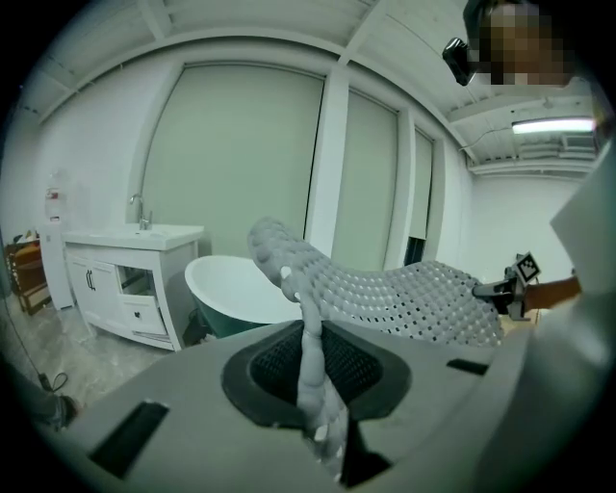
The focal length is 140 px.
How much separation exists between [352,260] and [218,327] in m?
1.326

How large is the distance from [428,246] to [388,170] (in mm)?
1265

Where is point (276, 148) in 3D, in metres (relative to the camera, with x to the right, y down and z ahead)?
(-0.274, -0.848, 1.109)

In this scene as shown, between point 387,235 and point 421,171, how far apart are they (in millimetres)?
1135

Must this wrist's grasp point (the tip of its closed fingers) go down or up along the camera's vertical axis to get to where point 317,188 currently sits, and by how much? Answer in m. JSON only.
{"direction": "up", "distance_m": 0.518}

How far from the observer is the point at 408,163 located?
130.7 cm

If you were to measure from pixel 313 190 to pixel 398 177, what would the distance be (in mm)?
1087

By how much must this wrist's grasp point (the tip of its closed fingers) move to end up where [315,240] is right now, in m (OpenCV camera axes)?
(0.048, -0.103, 1.073)

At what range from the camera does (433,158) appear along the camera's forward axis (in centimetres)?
161.5

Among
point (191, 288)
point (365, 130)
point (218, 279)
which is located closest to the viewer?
point (191, 288)

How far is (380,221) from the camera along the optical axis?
150.3 cm

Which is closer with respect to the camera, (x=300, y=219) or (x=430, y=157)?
(x=300, y=219)

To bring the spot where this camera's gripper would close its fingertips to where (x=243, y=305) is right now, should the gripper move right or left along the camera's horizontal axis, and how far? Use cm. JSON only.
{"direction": "left", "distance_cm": 37.5}

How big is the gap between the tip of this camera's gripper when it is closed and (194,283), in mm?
555

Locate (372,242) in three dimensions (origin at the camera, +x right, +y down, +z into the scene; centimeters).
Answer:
(69.4, -4.5, 151.2)

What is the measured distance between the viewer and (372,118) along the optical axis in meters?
1.267

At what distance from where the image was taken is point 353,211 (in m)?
1.394

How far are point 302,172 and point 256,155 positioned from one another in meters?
0.427

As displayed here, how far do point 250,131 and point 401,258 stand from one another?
195.3 centimetres

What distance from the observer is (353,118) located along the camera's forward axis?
1.217 meters

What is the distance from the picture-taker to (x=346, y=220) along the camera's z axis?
1.390 metres

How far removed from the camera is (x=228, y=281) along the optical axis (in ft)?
2.531

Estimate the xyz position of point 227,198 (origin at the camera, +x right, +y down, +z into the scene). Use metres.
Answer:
(-0.667, -0.393, 1.082)

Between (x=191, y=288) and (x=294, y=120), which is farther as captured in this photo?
(x=294, y=120)

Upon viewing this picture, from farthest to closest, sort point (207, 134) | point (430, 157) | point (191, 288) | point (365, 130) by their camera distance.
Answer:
point (430, 157)
point (365, 130)
point (207, 134)
point (191, 288)

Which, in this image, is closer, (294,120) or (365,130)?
(294,120)

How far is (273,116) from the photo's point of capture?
1041 millimetres
